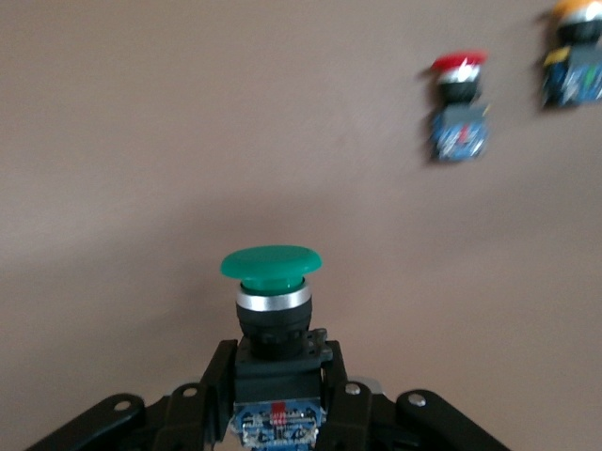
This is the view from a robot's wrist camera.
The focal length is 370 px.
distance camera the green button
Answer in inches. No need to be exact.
5 inches
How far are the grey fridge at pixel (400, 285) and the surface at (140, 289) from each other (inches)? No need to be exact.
No grey fridge in view, so I can't say.
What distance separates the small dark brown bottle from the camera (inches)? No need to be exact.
This photo doesn't show any small dark brown bottle.
